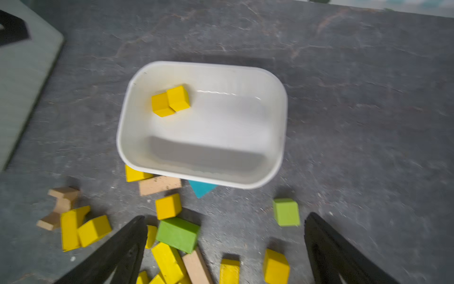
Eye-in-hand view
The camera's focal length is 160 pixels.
Projected onto the approach axis, the distance from the fingertips to the yellow cube at <168, 204> comes to 11.9 cm.
From the fingertips, the distance to the blue triangle block at <201, 187> comes to 19.4 cm.
In the end effector's own frame, reaching the green block at <177, 232> takes a move of 7.2 cm left, 14.4 cm down and 9.5 cm forward.
The side-to-side move that centers the gripper on the yellow cube at <168, 204> is 9.0 cm left.
